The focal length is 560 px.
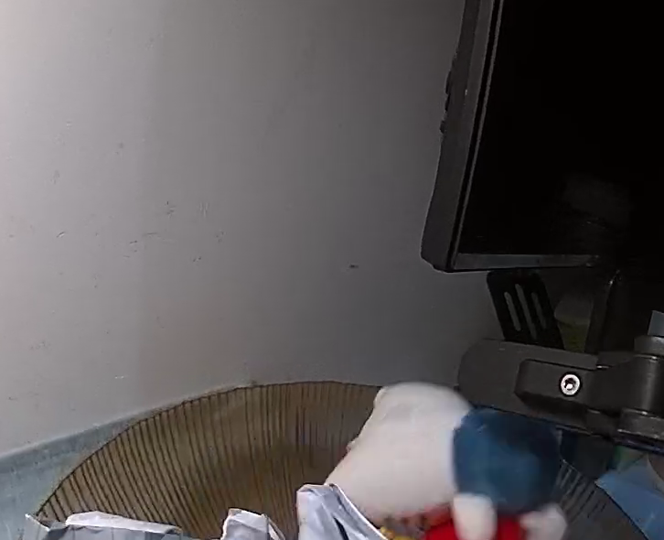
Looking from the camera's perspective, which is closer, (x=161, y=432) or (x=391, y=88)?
(x=161, y=432)

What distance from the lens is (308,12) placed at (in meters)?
0.272

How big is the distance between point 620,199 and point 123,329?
274mm

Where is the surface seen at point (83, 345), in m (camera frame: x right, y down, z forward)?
(-0.125, 0.034, 0.262)

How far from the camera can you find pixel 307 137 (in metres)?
0.299

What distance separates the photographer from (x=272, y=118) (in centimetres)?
28.3

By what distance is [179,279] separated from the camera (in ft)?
0.932

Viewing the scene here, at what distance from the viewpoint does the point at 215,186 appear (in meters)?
0.278

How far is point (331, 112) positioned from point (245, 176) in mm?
61

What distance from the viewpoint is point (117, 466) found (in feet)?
0.712

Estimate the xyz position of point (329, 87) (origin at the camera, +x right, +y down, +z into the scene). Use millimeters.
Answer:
(0, -100, 296)

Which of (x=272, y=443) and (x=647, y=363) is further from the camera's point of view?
(x=272, y=443)

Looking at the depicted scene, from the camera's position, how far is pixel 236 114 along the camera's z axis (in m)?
0.271

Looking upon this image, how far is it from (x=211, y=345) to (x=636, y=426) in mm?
251

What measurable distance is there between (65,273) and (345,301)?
0.575 feet

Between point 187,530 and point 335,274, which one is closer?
point 187,530

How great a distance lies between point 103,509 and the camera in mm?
203

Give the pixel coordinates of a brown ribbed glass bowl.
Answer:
(202, 433)
